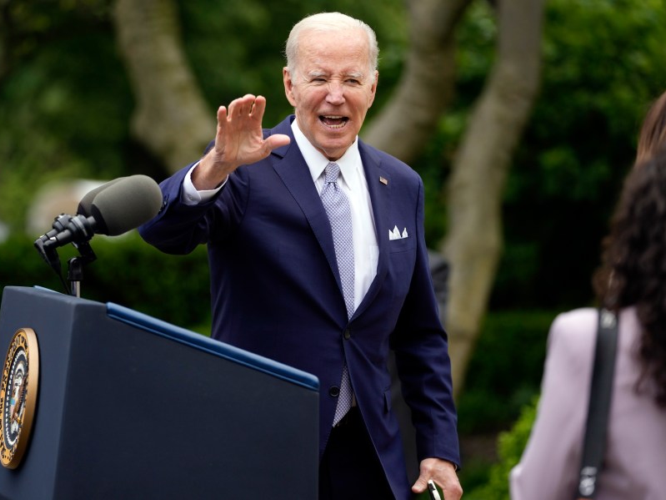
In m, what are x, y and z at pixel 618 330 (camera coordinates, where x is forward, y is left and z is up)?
(4.13, -0.53, -0.15)

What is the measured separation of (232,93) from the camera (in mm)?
34371

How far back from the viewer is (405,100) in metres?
14.5

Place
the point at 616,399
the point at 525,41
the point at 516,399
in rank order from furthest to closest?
the point at 516,399
the point at 525,41
the point at 616,399

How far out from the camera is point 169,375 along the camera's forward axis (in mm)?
4640

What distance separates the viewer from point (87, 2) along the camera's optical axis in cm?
2498

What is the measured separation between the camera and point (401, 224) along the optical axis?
6485mm

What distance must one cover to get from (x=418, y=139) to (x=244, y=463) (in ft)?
32.9

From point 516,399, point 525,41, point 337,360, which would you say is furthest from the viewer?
point 516,399

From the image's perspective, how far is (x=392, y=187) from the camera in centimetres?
659

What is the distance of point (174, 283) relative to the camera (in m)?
20.6

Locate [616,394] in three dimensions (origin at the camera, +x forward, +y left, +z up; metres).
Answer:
(4.10, -0.52, -0.26)

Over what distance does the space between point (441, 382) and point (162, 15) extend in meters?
9.49

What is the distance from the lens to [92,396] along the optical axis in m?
4.46

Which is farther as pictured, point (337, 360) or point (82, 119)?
point (82, 119)

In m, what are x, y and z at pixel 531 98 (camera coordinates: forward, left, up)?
(14.93, -1.32, 1.01)

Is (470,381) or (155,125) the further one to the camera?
(470,381)

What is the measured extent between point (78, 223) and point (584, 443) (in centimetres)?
151

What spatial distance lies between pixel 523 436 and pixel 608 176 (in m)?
10.0

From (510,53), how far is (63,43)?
16327 millimetres

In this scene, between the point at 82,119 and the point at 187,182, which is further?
the point at 82,119

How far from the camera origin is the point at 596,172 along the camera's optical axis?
20.1 metres

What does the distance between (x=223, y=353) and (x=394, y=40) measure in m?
19.2
